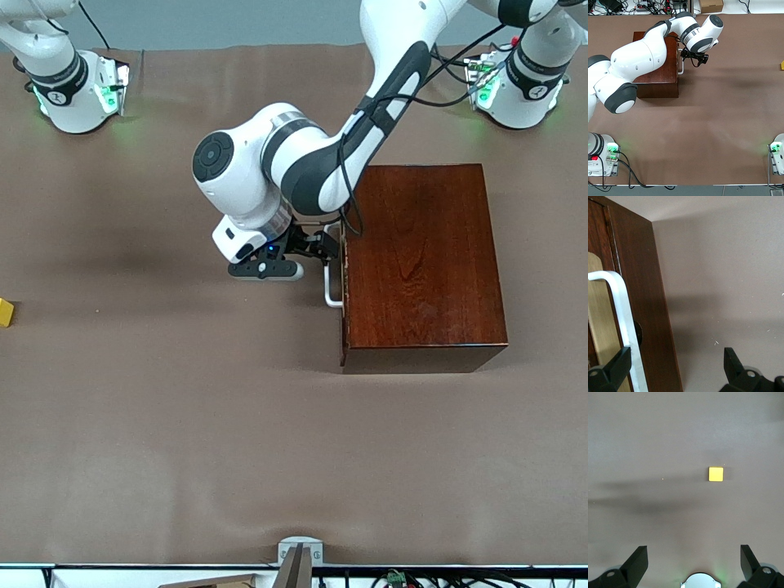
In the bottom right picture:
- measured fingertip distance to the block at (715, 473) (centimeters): 42.9
